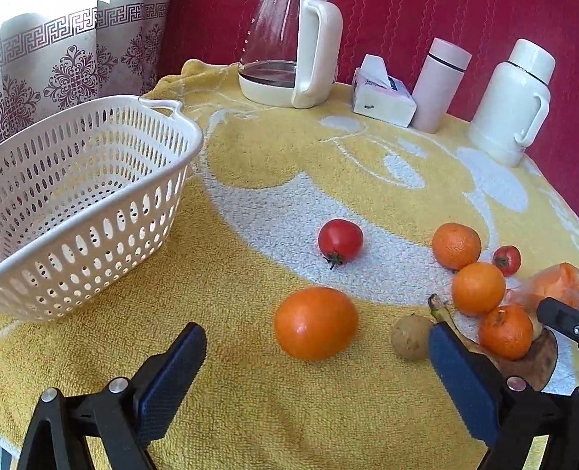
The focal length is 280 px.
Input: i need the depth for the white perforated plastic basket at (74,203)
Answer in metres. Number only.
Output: 0.184
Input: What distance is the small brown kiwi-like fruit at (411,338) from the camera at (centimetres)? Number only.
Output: 13.0
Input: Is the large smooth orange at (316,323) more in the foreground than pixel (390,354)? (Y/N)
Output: Y
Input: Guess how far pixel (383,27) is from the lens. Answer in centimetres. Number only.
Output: 60.6
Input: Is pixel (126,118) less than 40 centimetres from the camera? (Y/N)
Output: Y
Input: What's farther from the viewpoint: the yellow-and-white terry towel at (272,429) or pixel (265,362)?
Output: pixel (265,362)
